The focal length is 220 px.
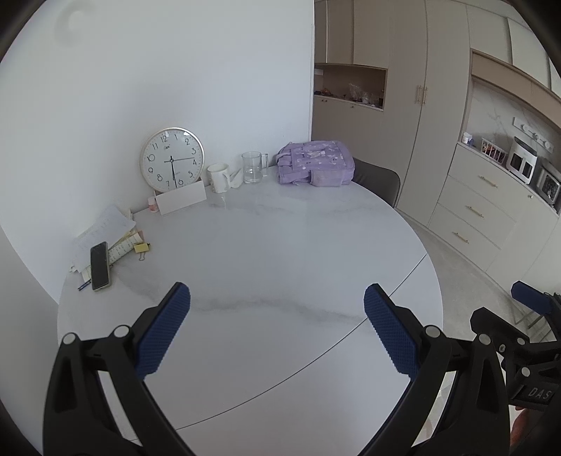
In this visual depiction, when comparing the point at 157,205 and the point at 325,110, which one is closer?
the point at 157,205

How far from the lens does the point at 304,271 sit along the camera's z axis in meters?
0.547

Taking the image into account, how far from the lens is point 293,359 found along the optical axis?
372 millimetres

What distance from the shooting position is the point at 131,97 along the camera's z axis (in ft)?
1.682

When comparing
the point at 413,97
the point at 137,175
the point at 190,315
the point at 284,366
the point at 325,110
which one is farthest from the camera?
the point at 325,110

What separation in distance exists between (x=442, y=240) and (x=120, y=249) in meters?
2.399

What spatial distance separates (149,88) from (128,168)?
0.306m

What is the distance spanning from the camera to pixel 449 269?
4.616ft

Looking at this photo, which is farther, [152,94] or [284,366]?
[152,94]

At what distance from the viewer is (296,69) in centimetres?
82.3

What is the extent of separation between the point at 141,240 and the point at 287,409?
61.2cm

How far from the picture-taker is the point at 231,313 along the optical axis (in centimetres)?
45.4

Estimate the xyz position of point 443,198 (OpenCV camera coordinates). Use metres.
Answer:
(1.527, -0.269, 1.526)

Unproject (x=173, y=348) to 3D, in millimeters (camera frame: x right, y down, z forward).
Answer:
(-222, 259, 376)

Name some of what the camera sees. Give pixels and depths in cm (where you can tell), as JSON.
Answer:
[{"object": "glass mug", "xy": [252, 167]}, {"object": "purple backpack", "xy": [316, 168], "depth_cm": 84.7}, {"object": "clock", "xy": [171, 159], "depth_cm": 71.9}, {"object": "white mug", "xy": [218, 177], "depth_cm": 80.4}, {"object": "round white marble table", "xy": [266, 253], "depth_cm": 59.9}, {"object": "phone", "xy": [99, 266], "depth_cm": 49.3}]

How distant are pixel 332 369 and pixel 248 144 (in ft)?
2.957

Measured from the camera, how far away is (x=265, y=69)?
747 mm

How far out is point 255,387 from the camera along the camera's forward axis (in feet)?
1.064
